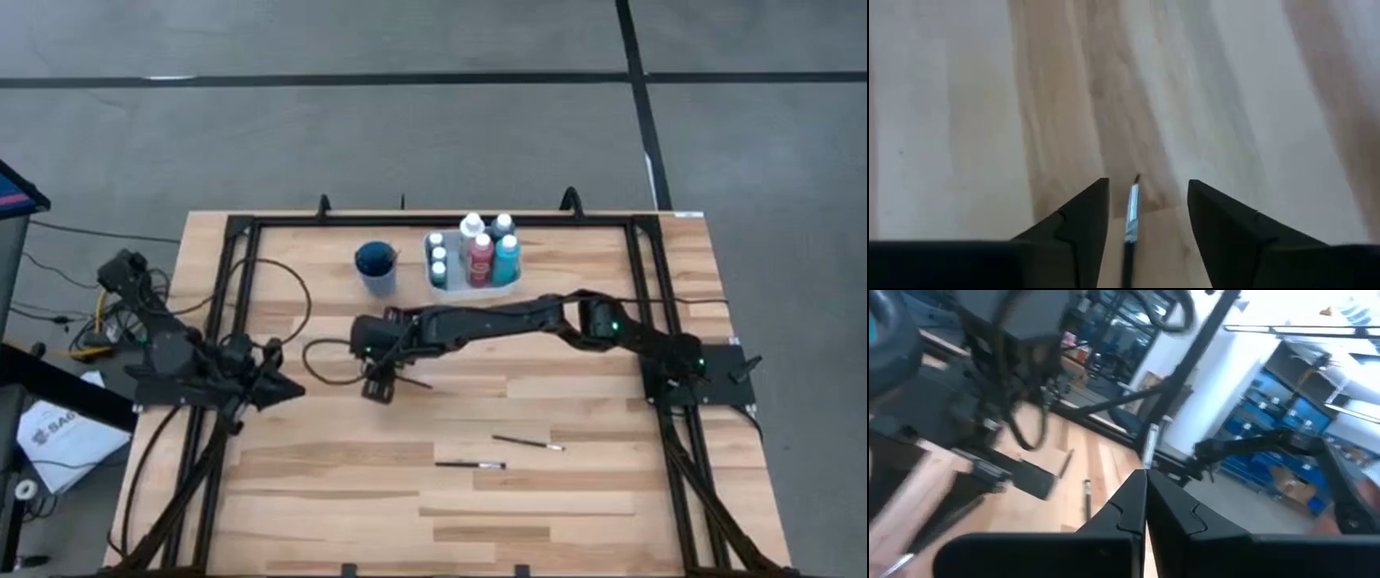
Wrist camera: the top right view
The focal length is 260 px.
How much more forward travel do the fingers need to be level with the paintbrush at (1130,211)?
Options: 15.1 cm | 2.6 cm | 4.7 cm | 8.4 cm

2.6 cm

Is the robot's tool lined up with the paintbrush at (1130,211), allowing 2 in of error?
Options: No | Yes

Yes

